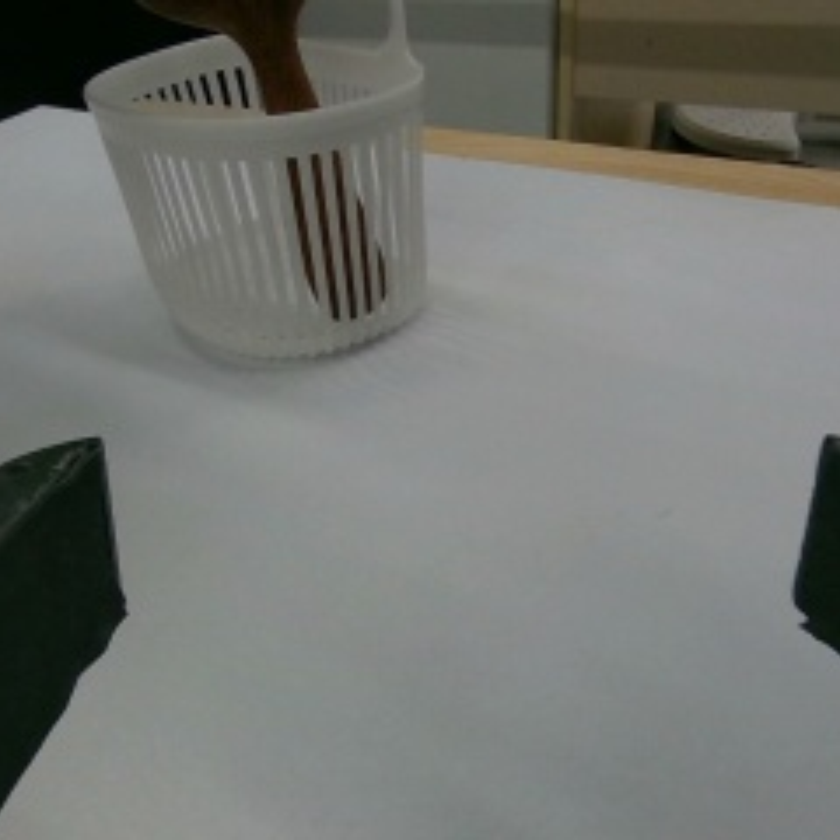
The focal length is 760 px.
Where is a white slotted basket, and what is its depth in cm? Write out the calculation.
Position in the image: (285, 274)
Edges: (133, 229), (422, 157)
Apparent size = √((422 − 133)² + (229 − 157)²) = 298 px
Real size ≈ 11.3 cm
Distance from the camera = focal length × real size / apparent size = 760 × 11.3 / 298 = 28.8 cm
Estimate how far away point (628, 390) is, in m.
0.262
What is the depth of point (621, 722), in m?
0.170
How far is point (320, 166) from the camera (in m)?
0.246
